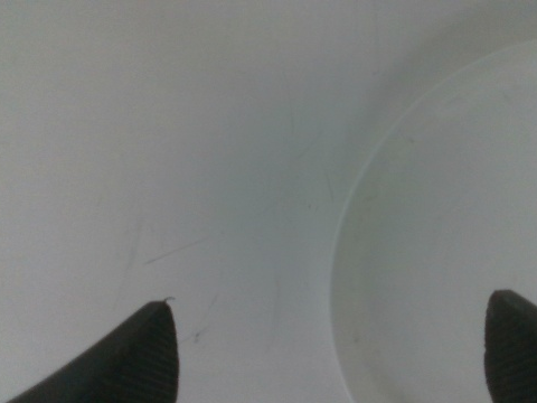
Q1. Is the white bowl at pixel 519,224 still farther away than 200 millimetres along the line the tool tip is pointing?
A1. No.

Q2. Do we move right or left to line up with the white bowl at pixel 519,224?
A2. Right.

